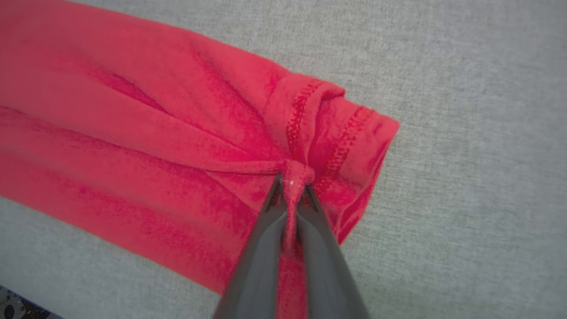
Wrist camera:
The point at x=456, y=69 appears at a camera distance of 106 millimeters.
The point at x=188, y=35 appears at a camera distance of 116 millimeters.
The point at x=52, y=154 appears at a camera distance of 129 millimeters.
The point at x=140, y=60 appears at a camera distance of 119 millimeters.
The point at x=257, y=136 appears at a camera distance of 107 millimeters.
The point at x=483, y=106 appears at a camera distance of 102 millimeters.
